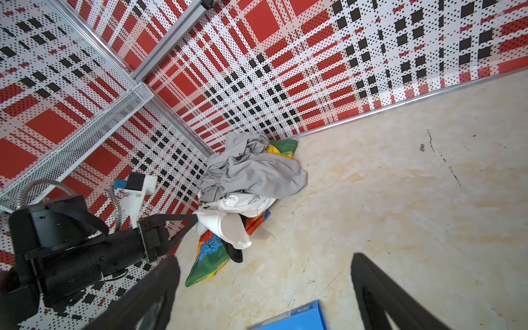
The gap from the gripper tips to the cloth located at (246,204) is around 37.9 cm.
The along-axis distance from the fingertips to the grey garment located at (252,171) works out to 35.4 cm.
The left-right offset of the grey garment with respect to the end effector is 3.3 cm to the left.
